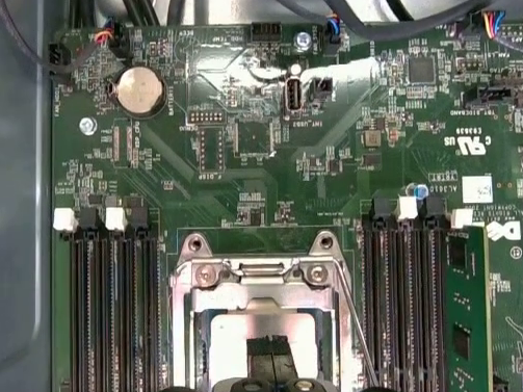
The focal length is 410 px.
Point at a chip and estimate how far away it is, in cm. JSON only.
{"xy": [421, 66], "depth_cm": 18.0}
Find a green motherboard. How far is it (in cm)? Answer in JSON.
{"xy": [258, 136], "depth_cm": 17.9}
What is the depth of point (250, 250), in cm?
17.7
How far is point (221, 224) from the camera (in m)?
0.18
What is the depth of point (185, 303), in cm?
17.3
